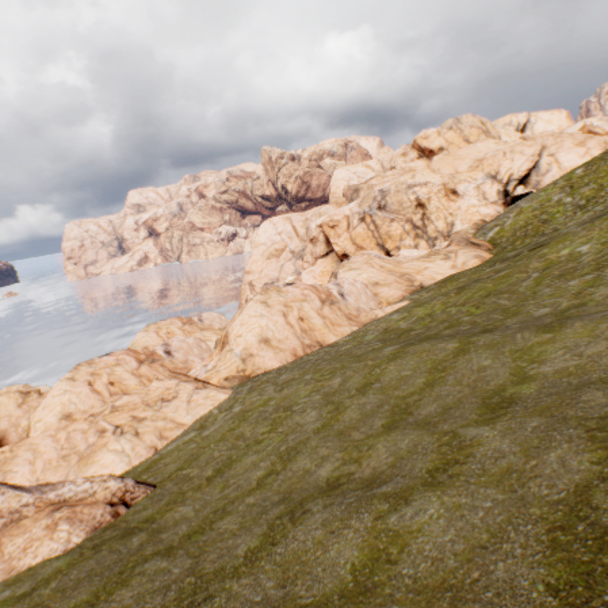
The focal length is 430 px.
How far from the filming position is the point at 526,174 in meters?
69.2

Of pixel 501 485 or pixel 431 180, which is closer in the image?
pixel 501 485

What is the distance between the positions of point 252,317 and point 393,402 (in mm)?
20753

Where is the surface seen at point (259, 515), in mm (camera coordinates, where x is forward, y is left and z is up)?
(12081, 1268, -5618)

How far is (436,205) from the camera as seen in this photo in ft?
232

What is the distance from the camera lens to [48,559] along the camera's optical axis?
45.1 feet

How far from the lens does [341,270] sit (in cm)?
5139

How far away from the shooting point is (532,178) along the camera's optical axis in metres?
69.6

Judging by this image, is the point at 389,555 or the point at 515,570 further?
the point at 389,555

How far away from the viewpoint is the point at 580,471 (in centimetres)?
787

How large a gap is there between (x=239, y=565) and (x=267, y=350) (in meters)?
23.7

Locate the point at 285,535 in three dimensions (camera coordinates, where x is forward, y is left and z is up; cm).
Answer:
(1015, 49, -513)

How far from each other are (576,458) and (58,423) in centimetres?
3018

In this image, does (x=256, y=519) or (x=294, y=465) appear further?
(x=294, y=465)

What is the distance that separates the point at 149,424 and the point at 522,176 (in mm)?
67214

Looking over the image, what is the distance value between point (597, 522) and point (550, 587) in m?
1.38

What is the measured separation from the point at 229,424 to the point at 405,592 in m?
16.1

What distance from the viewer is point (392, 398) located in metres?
16.5

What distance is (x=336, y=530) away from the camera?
9367 millimetres

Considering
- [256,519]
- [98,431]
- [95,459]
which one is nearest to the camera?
[256,519]

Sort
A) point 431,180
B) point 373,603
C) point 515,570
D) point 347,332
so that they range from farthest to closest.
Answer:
point 431,180 → point 347,332 → point 373,603 → point 515,570

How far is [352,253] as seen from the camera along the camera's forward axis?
75111 mm

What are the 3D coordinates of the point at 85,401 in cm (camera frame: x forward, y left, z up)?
(3009, 1554, -685)
